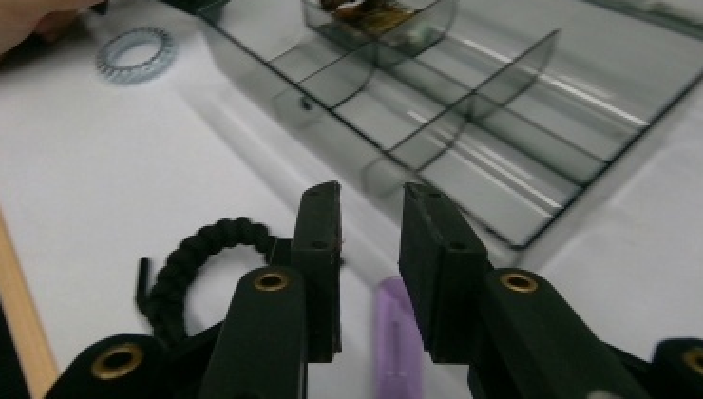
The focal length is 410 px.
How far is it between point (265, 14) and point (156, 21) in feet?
0.368

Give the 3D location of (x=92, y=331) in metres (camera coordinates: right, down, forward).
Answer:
(-0.097, 0.050, 0.150)

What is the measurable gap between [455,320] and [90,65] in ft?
0.924

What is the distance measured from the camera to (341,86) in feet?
0.663

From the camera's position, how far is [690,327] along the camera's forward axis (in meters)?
0.134

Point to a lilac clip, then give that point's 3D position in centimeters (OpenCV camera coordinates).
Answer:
(394, 350), at (1.4, 4.8, 13.2)

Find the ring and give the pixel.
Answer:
(133, 54)

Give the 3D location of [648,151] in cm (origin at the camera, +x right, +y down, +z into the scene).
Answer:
(12.5, -2.0, 17.7)

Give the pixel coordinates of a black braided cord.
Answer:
[187,265]

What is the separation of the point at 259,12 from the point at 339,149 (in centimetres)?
10.7

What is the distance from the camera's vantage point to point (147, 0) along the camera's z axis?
0.982 ft

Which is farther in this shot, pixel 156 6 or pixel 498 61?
pixel 156 6

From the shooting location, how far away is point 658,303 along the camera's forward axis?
140 millimetres

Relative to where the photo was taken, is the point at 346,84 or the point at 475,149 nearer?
the point at 475,149

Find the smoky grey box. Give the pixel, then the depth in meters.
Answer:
[506, 154], 0.180 meters

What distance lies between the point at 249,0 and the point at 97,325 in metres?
0.164

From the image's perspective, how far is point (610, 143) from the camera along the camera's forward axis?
180mm

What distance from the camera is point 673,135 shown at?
0.593 ft

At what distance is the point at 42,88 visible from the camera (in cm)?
24.7

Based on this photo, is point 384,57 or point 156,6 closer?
point 384,57

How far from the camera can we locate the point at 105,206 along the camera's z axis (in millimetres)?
186
